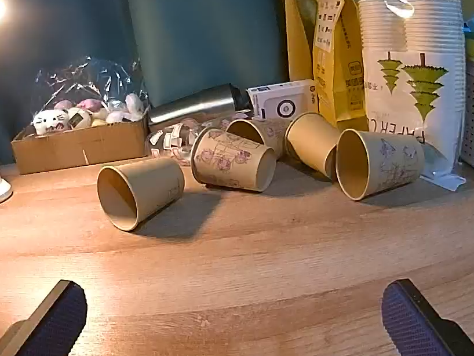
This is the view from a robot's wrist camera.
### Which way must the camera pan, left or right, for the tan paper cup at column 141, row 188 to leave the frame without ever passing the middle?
Right

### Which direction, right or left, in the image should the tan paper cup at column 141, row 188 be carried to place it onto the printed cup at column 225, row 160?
Right

